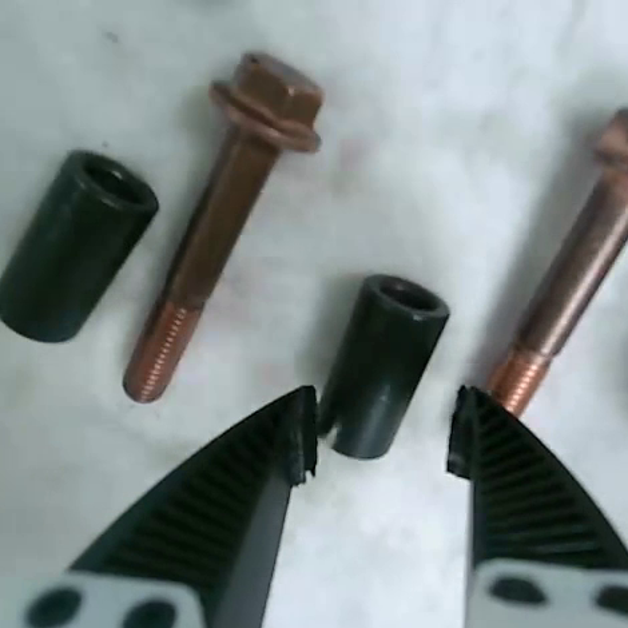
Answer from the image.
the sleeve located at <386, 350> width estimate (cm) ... 2
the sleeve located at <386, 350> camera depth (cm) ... 12
